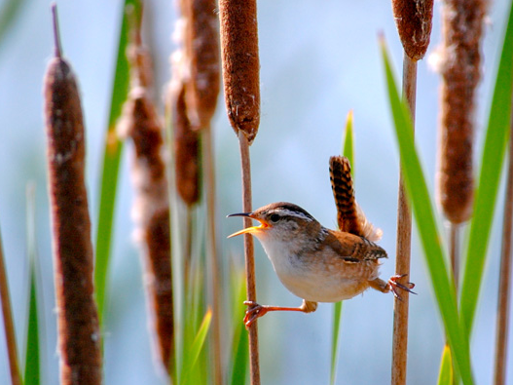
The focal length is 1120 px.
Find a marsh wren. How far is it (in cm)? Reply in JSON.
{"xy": [315, 258], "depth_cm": 46.0}
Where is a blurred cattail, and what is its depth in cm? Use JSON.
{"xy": [150, 202], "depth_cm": 56.3}
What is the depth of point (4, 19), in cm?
48.2
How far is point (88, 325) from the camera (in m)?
0.39
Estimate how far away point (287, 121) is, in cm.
66.2
